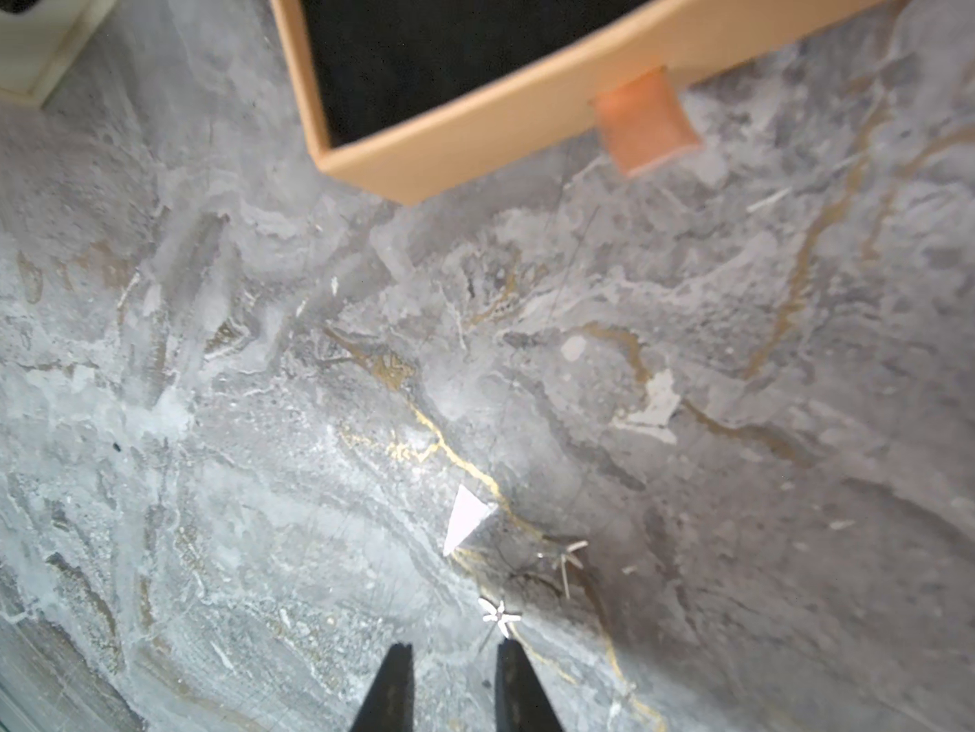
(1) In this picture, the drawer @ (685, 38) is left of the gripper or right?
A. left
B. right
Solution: B
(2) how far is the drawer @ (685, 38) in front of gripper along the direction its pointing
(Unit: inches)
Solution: 0.4 inches
